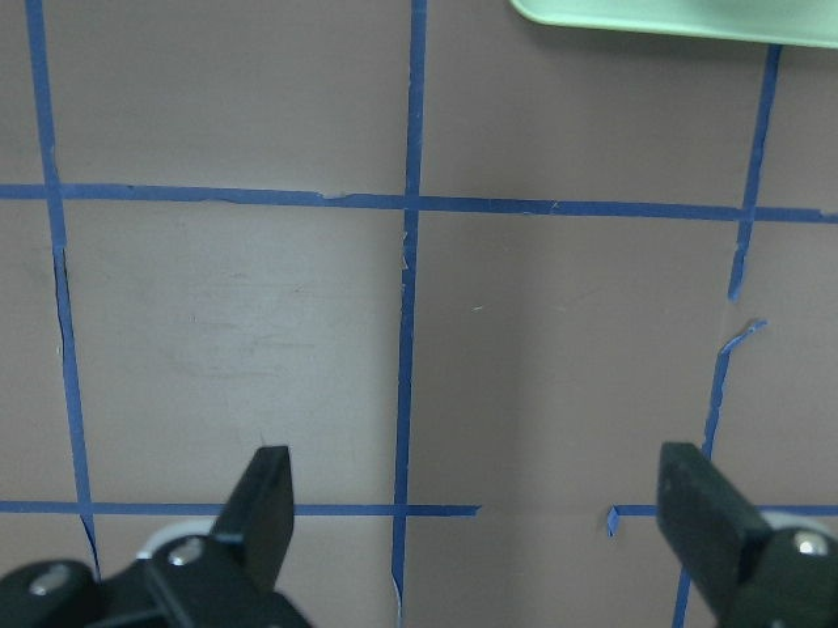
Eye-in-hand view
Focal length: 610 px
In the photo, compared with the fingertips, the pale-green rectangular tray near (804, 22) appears higher.
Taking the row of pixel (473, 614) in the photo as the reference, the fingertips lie above it.
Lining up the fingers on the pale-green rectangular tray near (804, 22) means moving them 23 cm to the right and 18 cm up.
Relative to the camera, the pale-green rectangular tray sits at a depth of 40 cm.
